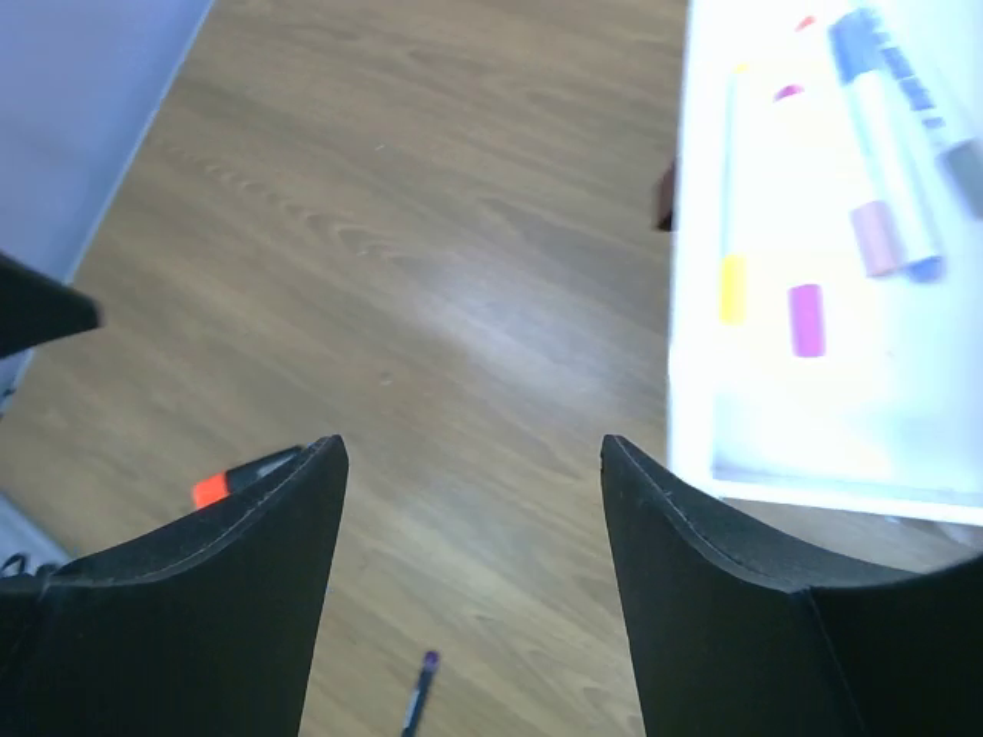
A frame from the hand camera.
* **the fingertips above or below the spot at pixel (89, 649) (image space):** above
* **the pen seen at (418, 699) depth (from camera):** 45.5 cm
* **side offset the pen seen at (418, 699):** 5.2 cm left
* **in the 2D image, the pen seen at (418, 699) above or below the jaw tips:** below
